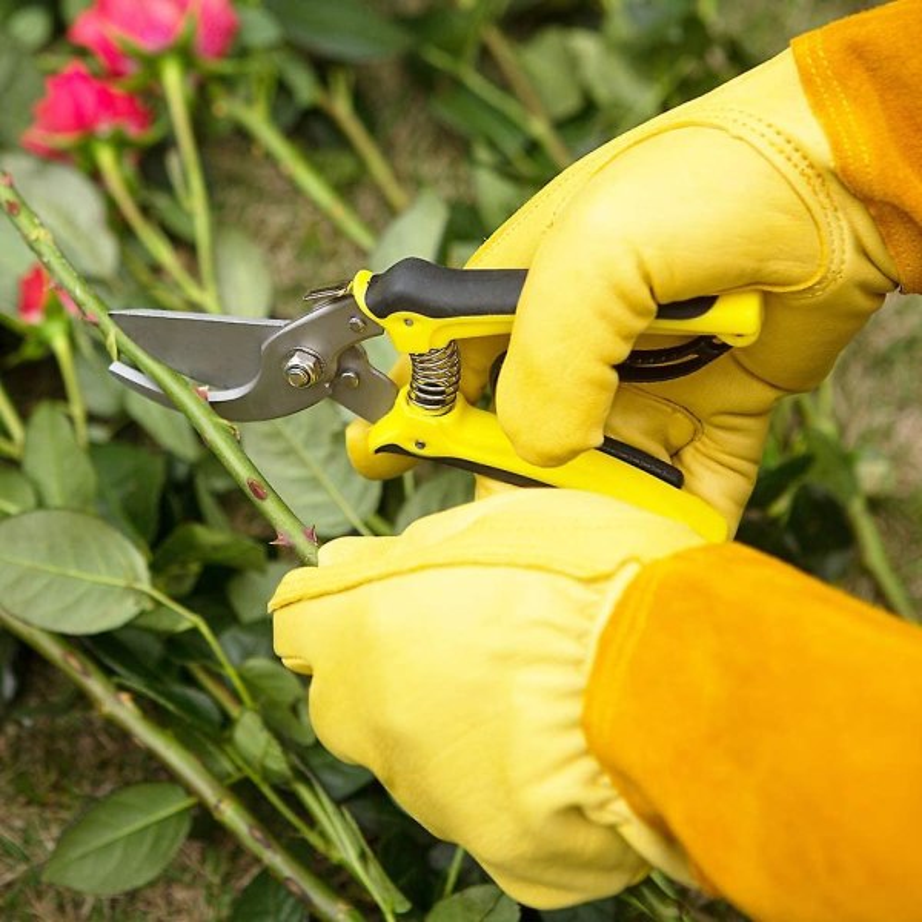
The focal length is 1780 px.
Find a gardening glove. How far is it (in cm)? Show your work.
Pixel: (676, 249)
Opposite edges: (372, 475), (829, 148)
Size in pixels = √((829 - 372)² + (475 - 148)²) = 562 px
True size ≈ 16.6 cm
Depth = focal length · true size / size in pixels = 1780 · 16.6 / 562 = 52.6 cm
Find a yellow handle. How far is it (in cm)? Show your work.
Pixel: (498, 455)
Opposite edges: (381, 418), (726, 523)
Size in pixels = √((726 - 381)² + (523 - 418)²) = 361 px
True size ≈ 11.8 cm
Depth = focal length · true size / size in pixels = 1780 · 11.8 / 361 = 58.2 cm
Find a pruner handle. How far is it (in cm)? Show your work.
Pixel: (495, 301)
Opposite edges: (354, 295), (759, 320)
Size in pixels = √((759 - 354)² + (320 - 295)²) = 406 px
True size ≈ 12.4 cm
Depth = focal length · true size / size in pixels = 1780 · 12.4 / 406 = 54.4 cm
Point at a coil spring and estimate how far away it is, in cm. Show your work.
Pixel: (435, 378)
Opposite edges: (427, 409), (452, 340)
Size in pixels = √((452 - 427)² + (409 - 340)²) = 73 px
True size ≈ 2.4 cm
Depth = focal length · true size / size in pixels = 1780 · 2.4 / 73 = 58.5 cm
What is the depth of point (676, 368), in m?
0.572
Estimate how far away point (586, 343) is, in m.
0.517
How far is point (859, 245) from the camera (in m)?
0.538
